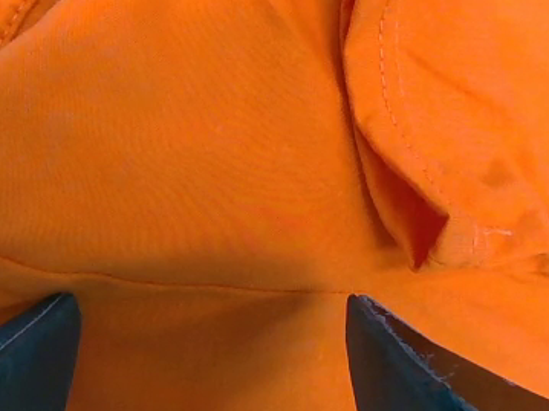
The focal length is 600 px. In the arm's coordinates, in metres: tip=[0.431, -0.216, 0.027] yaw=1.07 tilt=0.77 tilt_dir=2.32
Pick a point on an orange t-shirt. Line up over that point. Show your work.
Orange t-shirt: at (404, 71)
Where the gripper would land: (202, 300)
Gap right in the picture ≈ 0.057 m
Gap up in the picture ≈ 0.061 m
Picture right, in the arm's axes = (cos(yaw), sin(yaw)) = (cos(1.07), sin(1.07)) = (0.480, 0.877)
Picture up, in the arm's axes = (-sin(yaw), cos(yaw)) = (-0.877, 0.480)
Move = gap right × picture right + gap up × picture up = 0.057 × (0.480, 0.877) + 0.061 × (-0.877, 0.480) = (-0.026, 0.079) m
Goal = tip + move = (0.431, -0.216) + (-0.026, 0.079) = (0.405, -0.137) m
Length of the move = √((-0.026)² + 0.079²) = 0.083 m
Lined up before the move (within 0.02 m)? 0.083 ≥ 0.02, so no
